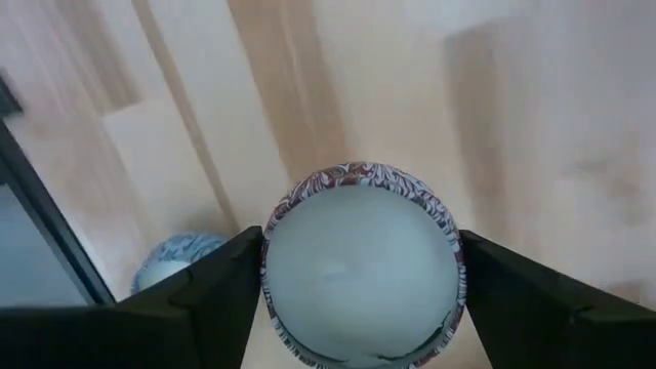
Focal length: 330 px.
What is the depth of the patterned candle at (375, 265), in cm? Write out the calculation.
True size ≈ 5.5 cm
Edges: (261, 265), (463, 265)
Apparent size = 463 - 261 = 202 px
Distance = focal length * true size / apparent size = 330 * 5.5 / 202 = 9.0 cm
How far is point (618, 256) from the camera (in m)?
0.18
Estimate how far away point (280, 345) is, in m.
0.22
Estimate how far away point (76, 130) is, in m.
0.17
